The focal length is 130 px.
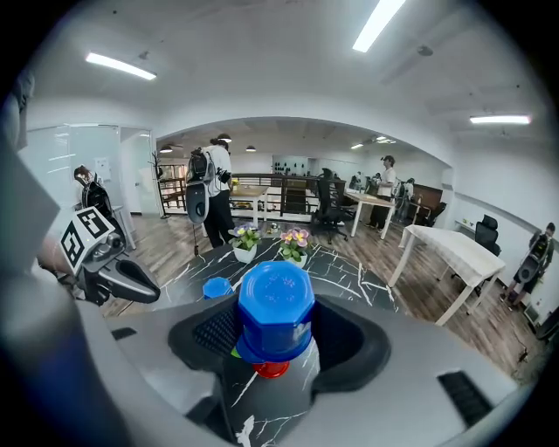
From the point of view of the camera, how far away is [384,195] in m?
2.27

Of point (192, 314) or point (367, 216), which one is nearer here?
point (192, 314)

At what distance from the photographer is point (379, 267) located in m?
1.52

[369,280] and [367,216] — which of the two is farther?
[367,216]

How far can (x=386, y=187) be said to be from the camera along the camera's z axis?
7.256 ft

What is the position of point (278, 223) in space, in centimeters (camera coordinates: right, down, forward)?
(-0.4, -14.4, 275.7)

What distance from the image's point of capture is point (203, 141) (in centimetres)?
360.8

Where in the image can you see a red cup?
(272,369)

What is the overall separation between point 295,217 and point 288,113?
2106mm

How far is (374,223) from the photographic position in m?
2.70

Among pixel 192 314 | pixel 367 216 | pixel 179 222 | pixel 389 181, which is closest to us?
pixel 192 314

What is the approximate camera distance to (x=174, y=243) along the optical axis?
1.88 meters

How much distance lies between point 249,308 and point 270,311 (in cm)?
1.5

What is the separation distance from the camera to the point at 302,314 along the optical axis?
8.1 cm

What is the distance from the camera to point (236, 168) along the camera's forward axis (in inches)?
167.63

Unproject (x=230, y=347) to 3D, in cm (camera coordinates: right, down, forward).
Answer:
(-3.8, 9.2, 8.0)

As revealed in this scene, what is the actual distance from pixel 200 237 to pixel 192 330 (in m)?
2.43

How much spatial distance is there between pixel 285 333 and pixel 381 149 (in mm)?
6063
